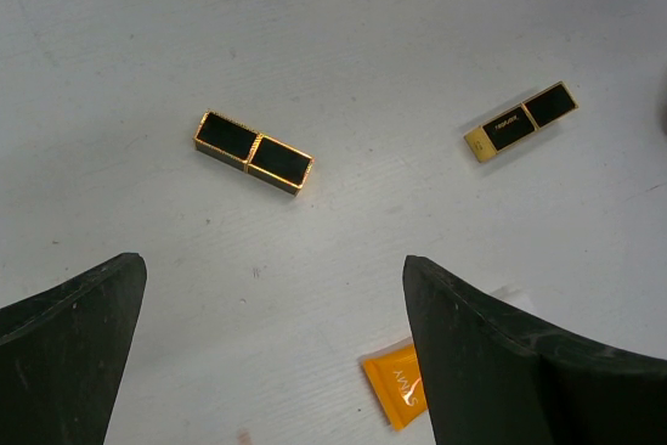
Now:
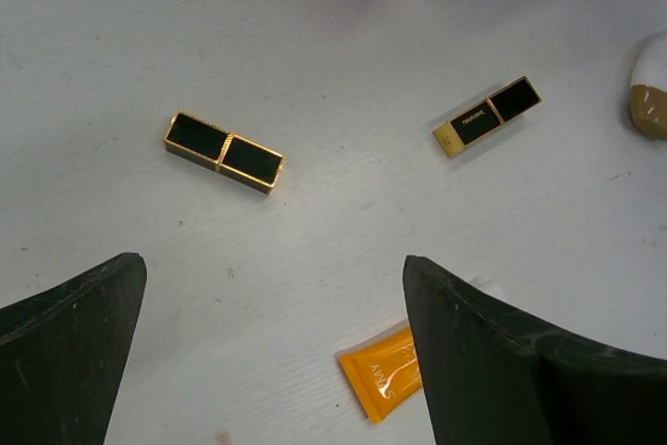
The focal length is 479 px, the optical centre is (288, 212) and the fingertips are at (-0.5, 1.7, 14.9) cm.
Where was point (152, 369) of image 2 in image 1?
[175, 365]
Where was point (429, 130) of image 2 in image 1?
[460, 135]
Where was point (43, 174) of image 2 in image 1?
[75, 170]
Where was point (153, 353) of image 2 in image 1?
[176, 350]
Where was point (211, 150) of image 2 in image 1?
[240, 150]
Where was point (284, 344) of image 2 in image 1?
[307, 346]
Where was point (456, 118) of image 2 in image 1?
[488, 123]
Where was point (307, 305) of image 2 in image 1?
[332, 308]
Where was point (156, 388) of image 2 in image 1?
[178, 385]
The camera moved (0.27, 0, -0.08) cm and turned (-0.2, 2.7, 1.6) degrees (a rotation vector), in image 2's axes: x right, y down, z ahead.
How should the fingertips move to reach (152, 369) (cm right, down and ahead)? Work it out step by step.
In image 1: (175, 365)
Lens distortion: small
Without the rotation = (175, 365) rotated by (0.2, -2.7, -1.6) degrees = (155, 368)
Parallax in x = 155 - 152 = 3 px, too small to triangulate
Depth by eye ~ 28.9 cm
Right of the camera = (x - centre x) * depth / focal length = (152 - 288) * 28.9 / 479 = -8.2 cm
Down from the camera = (y - centre y) * depth / focal length = (369 - 212) * 28.9 / 479 = 9.5 cm
Offset = (right, down, depth) - fingertips = (-8.2, 9.5, 28.9) - (-0.5, 1.7, 14.9) = (-7.7, 7.8, 14.0) cm
Would the fingertips close on that exact spot? no
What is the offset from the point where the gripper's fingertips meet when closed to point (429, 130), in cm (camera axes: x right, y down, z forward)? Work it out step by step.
In image 1: (460, 135)
Lens distortion: small
Without the rotation = (460, 135) rotated by (0.2, -2.7, -1.6) degrees = (433, 130)
Parallax in x = 433 - 429 = 4 px, too small to triangulate
Depth by eye ~ 34.6 cm
Right of the camera = (x - centre x) * depth / focal length = (429 - 288) * 34.6 / 479 = 10.2 cm
Down from the camera = (y - centre y) * depth / focal length = (130 - 212) * 34.6 / 479 = -5.9 cm
Offset = (right, down, depth) - fingertips = (10.2, -5.9, 34.6) - (-0.5, 1.7, 14.9) = (10.7, -7.6, 19.7) cm
Would the fingertips close on that exact spot? no
